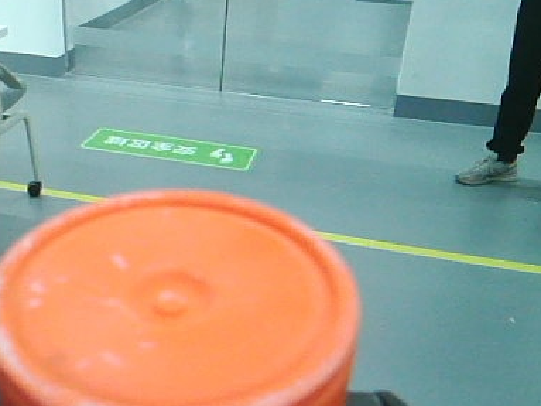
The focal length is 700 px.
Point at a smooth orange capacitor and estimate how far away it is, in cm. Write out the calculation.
Position in the image: (174, 345)
Opposite edges: (0, 401), (345, 401)
Apparent size = 345 - 0 = 345 px
Real size: about 3.8 cm
Depth = focal length * real size / apparent size = 700 * 3.8 / 345 = 7.7 cm
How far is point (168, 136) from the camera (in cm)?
317.4
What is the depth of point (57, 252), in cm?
8.6
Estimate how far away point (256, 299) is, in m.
0.08
